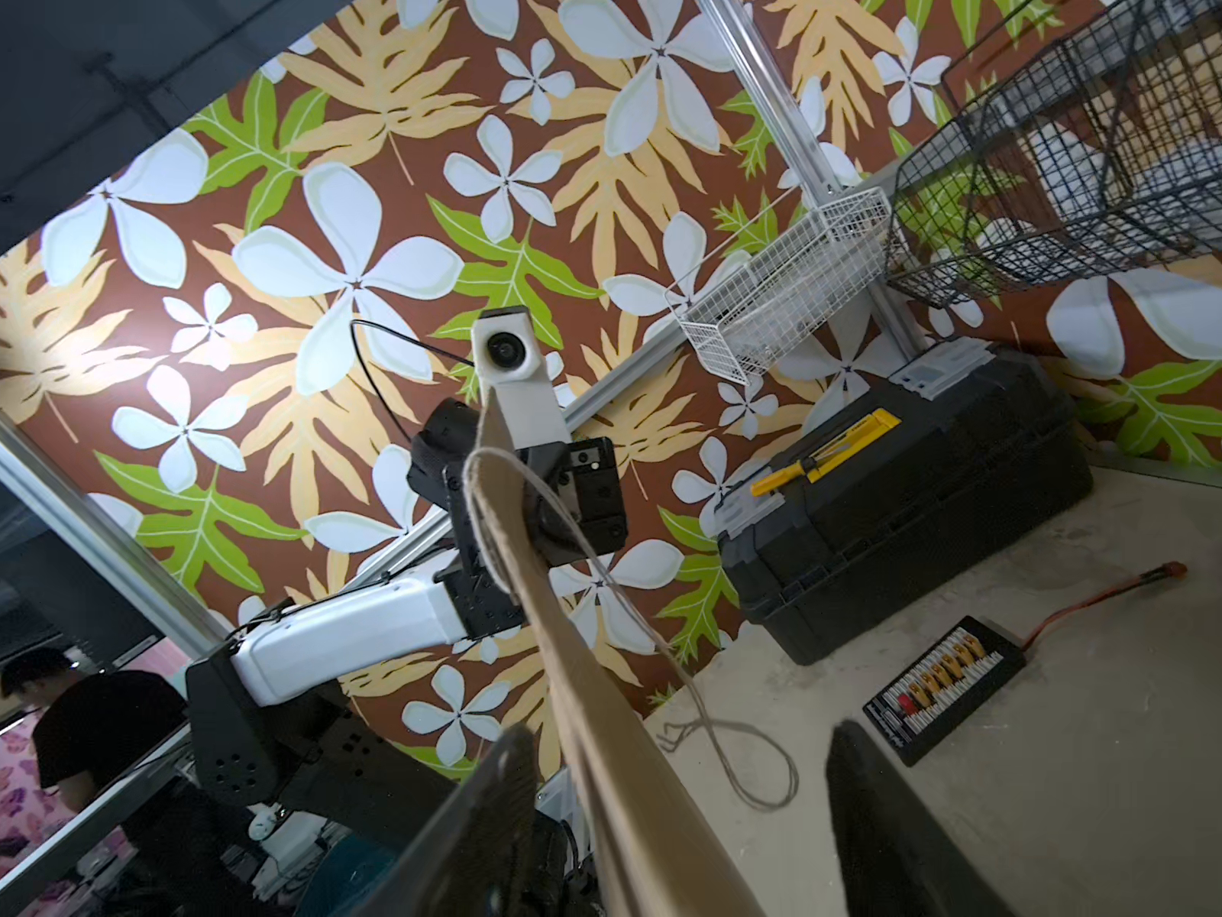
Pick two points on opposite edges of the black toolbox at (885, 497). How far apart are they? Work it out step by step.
Real size ≈ 39.8 cm
Edges: (736, 588), (1061, 391)
Size in the image = sqrt((1061 - 736)^2 + (588 - 391)^2) = 380 px
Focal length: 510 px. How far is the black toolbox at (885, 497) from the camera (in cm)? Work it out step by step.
Distance = focal length * real size / size in the image = 510 * 39.8 / 380 = 53.4 cm
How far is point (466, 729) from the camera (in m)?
0.777
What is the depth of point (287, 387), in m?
0.665
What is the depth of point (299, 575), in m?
0.700
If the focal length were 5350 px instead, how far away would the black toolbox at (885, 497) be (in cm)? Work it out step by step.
Distance = focal length * real size / size in the image = 5350 * 39.8 / 380 = 560.3 cm
